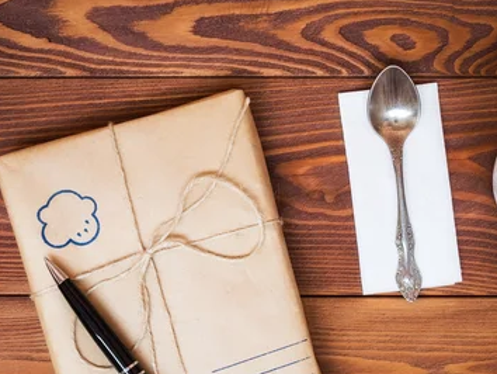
**Question:** Please tell me the depth of the brown kraft paper parcel as seen from the camera. (Unit: cm) Roughly is fine. Digits only.
**Answer:** 48

**Question:** How far does the white paper napkin lie from the point of view of this shot, in cm? Roughly is fine. Digits only.
**Answer:** 50

**Question:** Estimate depth: the silver spoon. (Unit: cm) Roughly is fine. Digits only.
**Answer:** 49

**Question:** Depth estimate for the spot at (371, 321), please. (Unit: cm) Roughly is fine. Digits only.
**Answer:** 51

